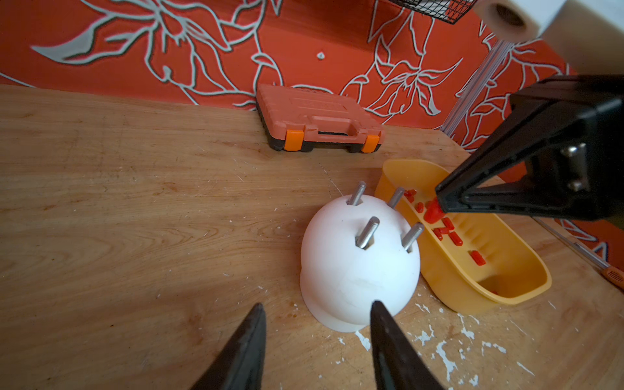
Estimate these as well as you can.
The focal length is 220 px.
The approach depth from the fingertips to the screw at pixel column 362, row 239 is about 7.2 cm.
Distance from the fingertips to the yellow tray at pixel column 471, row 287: 23.2 cm.
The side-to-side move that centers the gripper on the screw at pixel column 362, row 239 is 3.6 cm right.
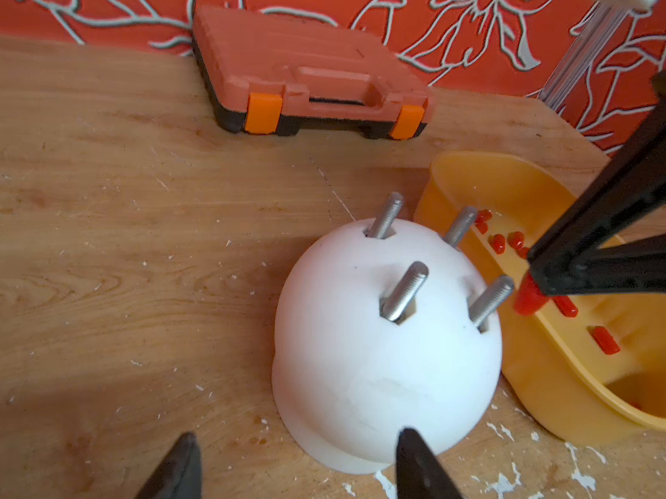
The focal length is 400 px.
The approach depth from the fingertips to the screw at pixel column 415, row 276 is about 6.6 cm.
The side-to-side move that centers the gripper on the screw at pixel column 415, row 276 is 4.6 cm right.
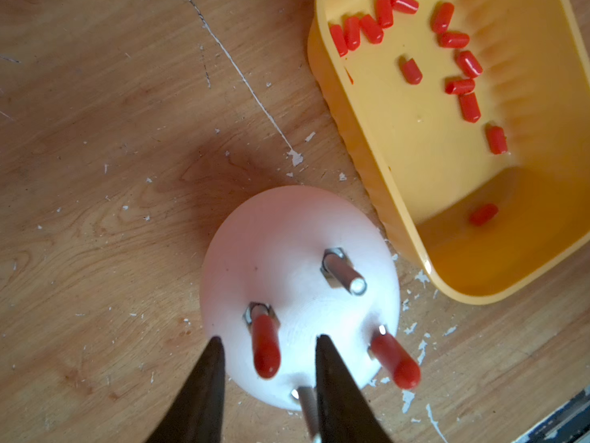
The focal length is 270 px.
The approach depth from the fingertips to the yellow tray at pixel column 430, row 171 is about 16.4 cm.
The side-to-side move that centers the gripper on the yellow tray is 14.6 cm right.
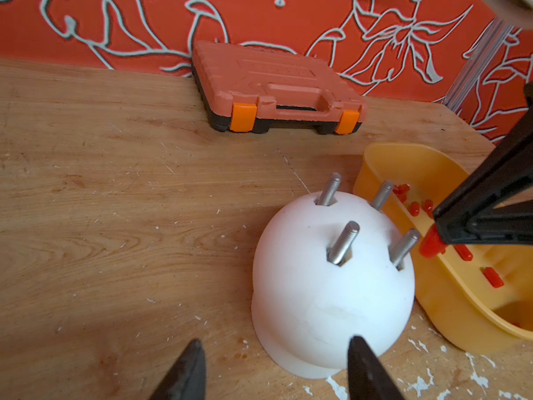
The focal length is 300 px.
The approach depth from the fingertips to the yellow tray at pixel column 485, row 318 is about 10.7 cm.
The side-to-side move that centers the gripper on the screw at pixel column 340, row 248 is 3.8 cm right.
